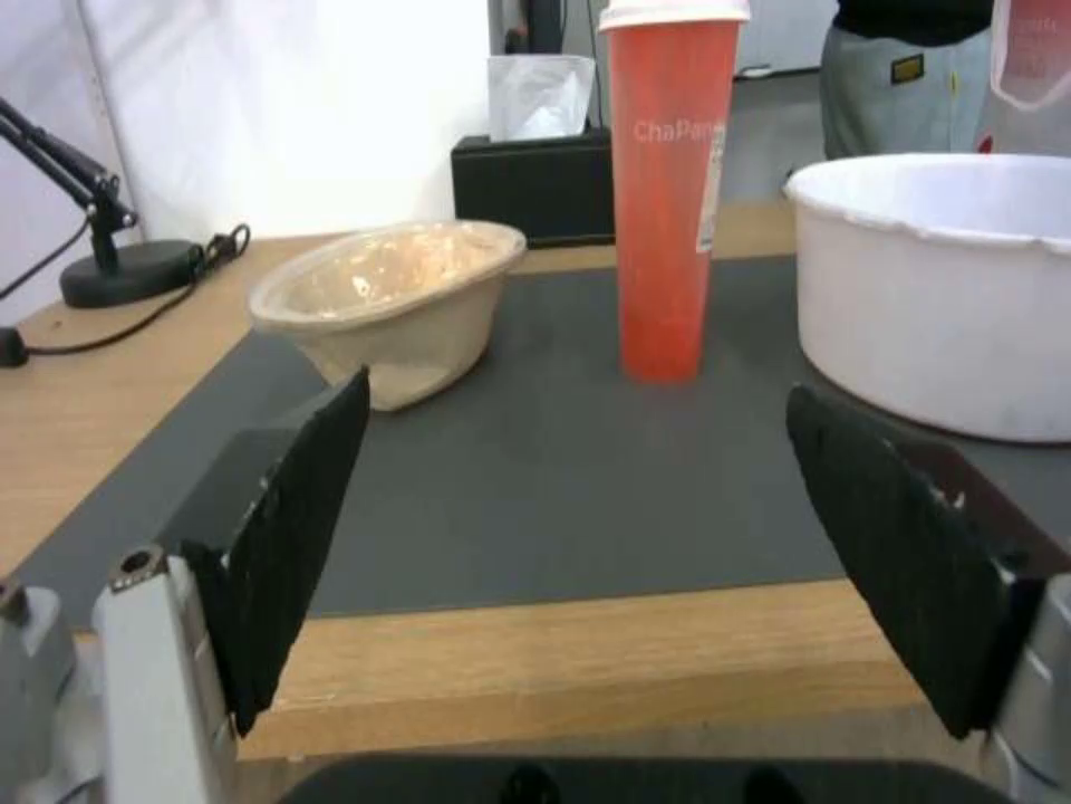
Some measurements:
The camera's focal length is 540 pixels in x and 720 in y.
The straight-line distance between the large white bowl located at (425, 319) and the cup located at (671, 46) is 0.18 m.
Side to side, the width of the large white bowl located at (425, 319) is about 0.14 m.
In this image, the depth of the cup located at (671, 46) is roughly 0.30 m.
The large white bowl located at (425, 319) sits 0.33 m from the camera.
